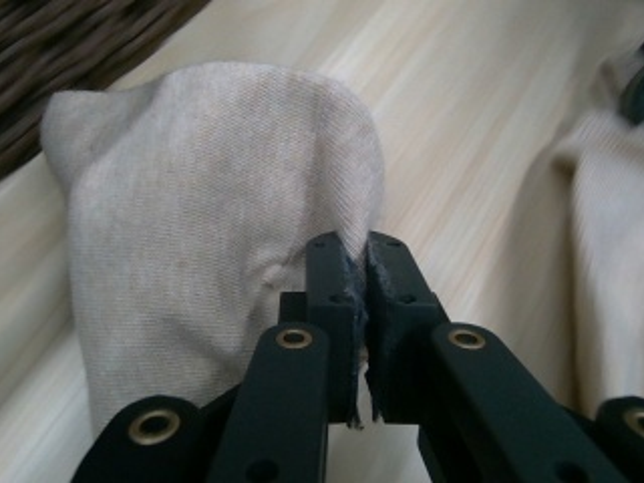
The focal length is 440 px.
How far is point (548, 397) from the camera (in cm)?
5.6
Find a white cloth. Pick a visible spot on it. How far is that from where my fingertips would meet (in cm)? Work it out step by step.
Where the fingertips would meet: pixel (351, 270), depth ≈ 11.4 cm
White cloth: pixel (218, 164), depth ≈ 10.2 cm
Forward = object depth - fingertip depth = 10.2 - 11.4 = -1.2 cm
Right of the fingertips ≈ -3.2 cm
Down from the fingertips ≈ -2.6 cm
Distance = √(forward² + right² + down²) = √((-1.2)² + (-3.2)² + (-2.6)²) = 4.3 cm
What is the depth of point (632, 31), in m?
0.165
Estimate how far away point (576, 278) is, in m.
0.122
